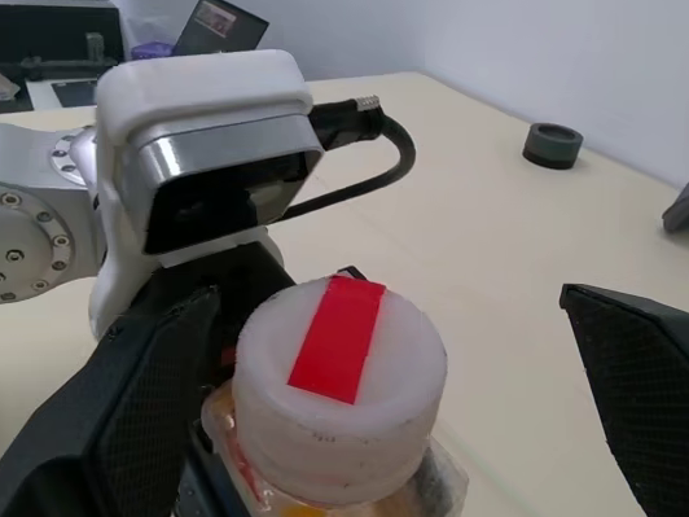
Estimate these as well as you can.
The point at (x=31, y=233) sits 17.7 cm from the camera.
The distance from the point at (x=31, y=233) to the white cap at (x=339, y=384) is 14.6 cm.
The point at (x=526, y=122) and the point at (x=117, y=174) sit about 69.1 cm from each other.
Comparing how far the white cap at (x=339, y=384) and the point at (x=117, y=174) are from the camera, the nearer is the white cap at (x=339, y=384).
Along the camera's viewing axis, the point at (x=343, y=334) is 9.2 cm out.
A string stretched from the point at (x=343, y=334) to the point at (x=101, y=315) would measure 9.7 cm.
